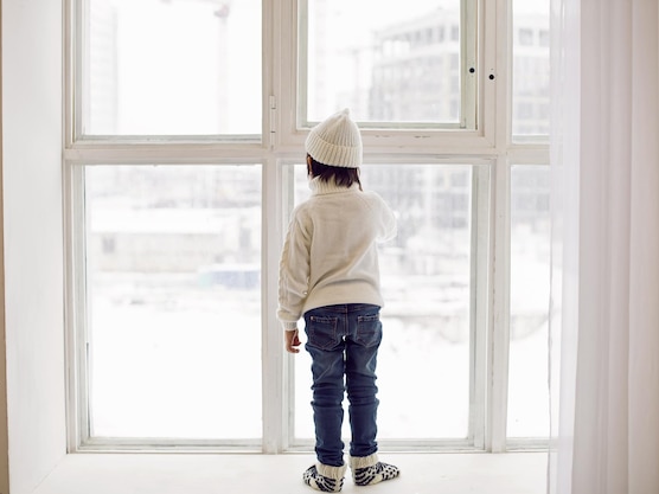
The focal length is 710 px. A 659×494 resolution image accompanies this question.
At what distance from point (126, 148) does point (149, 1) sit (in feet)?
1.50

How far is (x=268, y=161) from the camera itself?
82.6 inches

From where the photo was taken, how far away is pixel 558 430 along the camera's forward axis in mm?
1588

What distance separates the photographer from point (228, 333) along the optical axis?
2.20 metres

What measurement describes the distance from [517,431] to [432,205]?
2.48 ft

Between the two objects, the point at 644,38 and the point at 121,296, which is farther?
the point at 121,296

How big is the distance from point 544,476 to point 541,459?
0.13 m

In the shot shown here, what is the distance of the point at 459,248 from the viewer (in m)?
2.17

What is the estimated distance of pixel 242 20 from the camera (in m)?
2.15

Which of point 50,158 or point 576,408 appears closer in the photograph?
point 576,408

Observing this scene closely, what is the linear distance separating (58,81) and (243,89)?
54cm

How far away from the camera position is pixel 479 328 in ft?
7.06

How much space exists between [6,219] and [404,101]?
1162mm

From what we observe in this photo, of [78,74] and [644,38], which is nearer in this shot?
[644,38]

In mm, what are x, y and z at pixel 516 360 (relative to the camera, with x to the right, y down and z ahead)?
(577, 352, 2184)

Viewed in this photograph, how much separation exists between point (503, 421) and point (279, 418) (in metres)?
0.68

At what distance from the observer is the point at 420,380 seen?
2216mm

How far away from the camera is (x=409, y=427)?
2212 mm

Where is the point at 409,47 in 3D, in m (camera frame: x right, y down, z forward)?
(0.24, -0.60, 2.15)

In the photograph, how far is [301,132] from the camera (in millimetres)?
2101

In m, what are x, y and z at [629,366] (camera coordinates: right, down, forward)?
(0.64, 0.25, 1.50)
